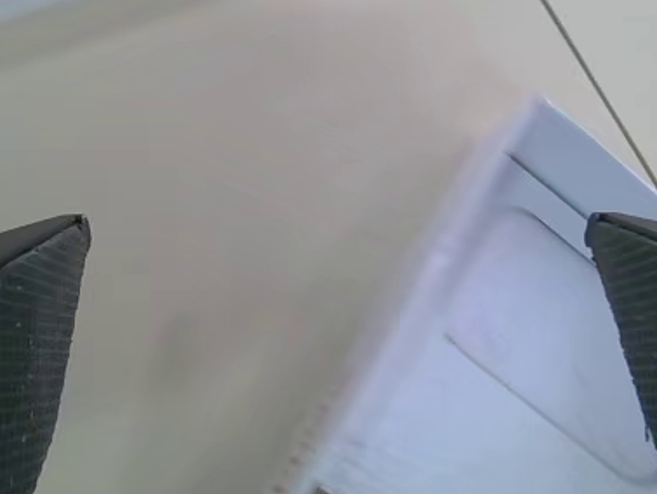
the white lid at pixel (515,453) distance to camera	0.17 m
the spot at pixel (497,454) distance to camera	0.17 m
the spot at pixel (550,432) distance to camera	0.18 m
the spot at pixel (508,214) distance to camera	0.18 m
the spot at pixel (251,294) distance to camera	0.16 m
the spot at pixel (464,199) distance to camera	0.18 m
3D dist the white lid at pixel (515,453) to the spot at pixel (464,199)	0.06 m
